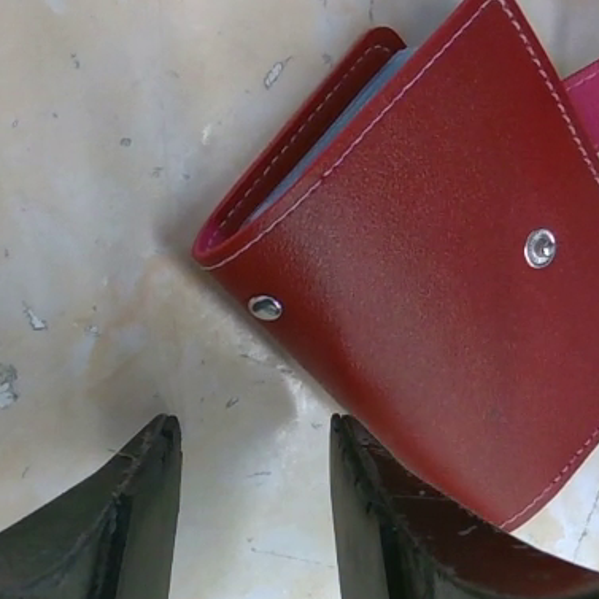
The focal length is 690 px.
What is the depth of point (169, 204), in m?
0.144
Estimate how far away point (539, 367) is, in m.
0.159
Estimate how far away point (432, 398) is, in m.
0.152
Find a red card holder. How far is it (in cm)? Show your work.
Pixel: (486, 355)
Edges: (333, 396), (585, 132)
Size in pixels = sqrt((585 - 333)**2 + (396 - 132)**2) = 365 px
Real size ~ 8.0 cm
Distance = focal length * real size / size in pixels = 690 * 8.0 / 365 = 15.1 cm
